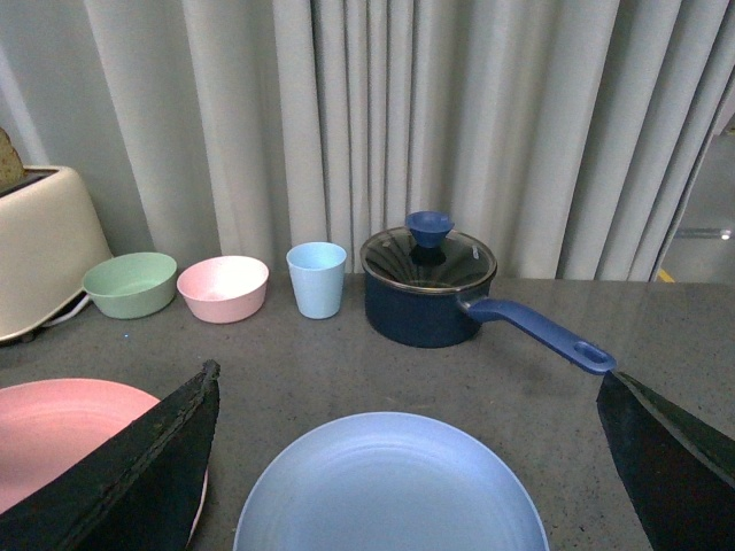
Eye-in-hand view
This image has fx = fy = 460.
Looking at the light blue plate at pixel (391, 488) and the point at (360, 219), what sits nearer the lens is the light blue plate at pixel (391, 488).
